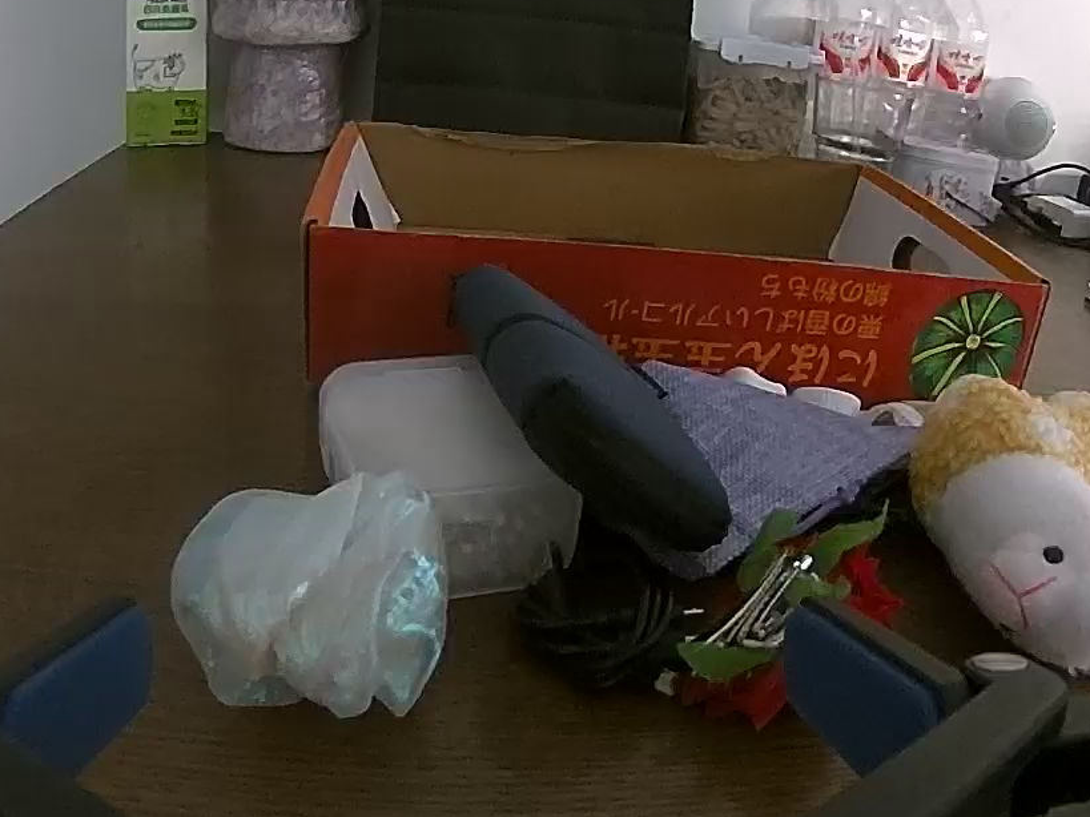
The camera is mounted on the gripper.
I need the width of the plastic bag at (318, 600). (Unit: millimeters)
66 millimeters
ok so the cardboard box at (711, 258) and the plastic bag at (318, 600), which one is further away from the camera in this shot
the cardboard box
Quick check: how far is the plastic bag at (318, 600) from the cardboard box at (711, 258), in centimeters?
23.1 centimeters
